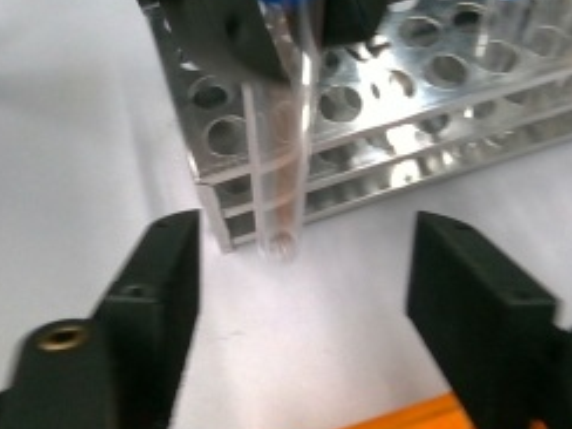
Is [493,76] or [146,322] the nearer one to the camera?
[146,322]

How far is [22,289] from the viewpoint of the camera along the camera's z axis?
0.253m

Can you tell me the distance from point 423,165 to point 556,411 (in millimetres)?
202

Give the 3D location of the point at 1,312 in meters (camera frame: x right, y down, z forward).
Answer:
(-0.143, 0.050, 0.247)

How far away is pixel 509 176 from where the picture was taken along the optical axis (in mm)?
274

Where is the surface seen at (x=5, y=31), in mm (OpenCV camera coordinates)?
(-194, -127, 339)

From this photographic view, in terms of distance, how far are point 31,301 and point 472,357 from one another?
23.3 cm

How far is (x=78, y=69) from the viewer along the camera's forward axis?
1.054 ft

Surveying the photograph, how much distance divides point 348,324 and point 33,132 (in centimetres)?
21.6

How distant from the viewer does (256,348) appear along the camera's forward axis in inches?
9.31

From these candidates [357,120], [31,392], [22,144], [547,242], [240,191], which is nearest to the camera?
[31,392]

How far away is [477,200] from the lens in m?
0.268

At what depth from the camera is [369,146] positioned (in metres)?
0.233

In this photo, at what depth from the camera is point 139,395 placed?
7.3 centimetres

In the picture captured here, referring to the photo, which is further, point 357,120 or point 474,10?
point 474,10

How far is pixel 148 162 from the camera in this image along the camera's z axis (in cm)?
28.6

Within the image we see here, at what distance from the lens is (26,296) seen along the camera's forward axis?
0.824ft

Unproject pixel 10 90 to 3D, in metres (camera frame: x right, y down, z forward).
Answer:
(-0.177, -0.080, 0.315)

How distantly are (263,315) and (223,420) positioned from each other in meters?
0.050

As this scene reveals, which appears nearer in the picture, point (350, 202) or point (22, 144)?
point (350, 202)

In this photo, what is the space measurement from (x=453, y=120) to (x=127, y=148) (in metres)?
0.177

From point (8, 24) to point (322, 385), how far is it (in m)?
0.318

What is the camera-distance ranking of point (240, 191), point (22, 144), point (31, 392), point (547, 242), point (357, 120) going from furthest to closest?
1. point (22, 144)
2. point (547, 242)
3. point (240, 191)
4. point (357, 120)
5. point (31, 392)
